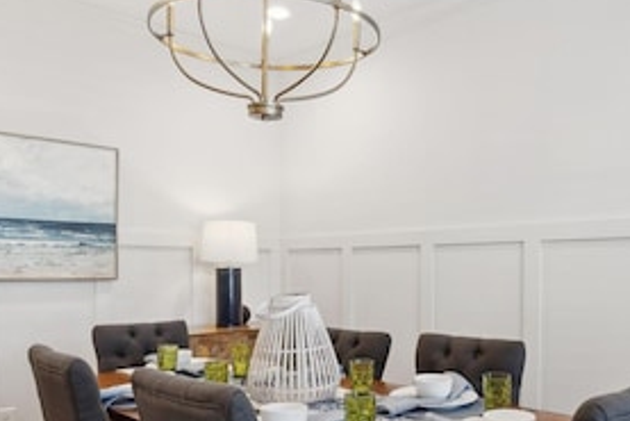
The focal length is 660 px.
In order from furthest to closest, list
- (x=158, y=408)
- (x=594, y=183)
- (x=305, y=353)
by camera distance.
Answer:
(x=594, y=183)
(x=305, y=353)
(x=158, y=408)

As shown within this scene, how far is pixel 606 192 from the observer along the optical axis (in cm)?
306

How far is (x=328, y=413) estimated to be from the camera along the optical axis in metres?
1.93

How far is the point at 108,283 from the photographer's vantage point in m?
4.04

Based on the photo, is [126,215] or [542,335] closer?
[542,335]

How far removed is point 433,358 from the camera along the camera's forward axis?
270 cm

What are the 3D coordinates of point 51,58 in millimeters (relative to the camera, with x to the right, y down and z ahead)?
(-1475, -833, 3939)

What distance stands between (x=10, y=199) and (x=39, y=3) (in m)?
1.11

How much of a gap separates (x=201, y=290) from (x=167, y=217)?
54 centimetres

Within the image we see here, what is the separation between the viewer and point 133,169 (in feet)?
13.8

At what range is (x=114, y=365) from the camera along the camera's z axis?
3.03 metres

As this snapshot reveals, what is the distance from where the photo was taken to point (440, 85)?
153 inches

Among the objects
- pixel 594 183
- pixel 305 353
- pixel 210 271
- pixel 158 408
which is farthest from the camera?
pixel 210 271

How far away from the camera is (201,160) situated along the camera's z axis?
454 centimetres

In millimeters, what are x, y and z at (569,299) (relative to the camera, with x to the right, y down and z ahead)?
(1255, 442, 3129)

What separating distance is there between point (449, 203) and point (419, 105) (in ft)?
2.12

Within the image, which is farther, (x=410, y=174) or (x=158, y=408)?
(x=410, y=174)

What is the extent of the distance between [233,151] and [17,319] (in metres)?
1.79

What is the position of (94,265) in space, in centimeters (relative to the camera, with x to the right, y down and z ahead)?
(-130, 34, 397)

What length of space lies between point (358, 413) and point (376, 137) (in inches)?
112

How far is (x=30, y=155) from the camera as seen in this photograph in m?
3.79

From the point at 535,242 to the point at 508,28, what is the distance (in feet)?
3.78

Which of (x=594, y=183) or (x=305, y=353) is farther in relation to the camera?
(x=594, y=183)
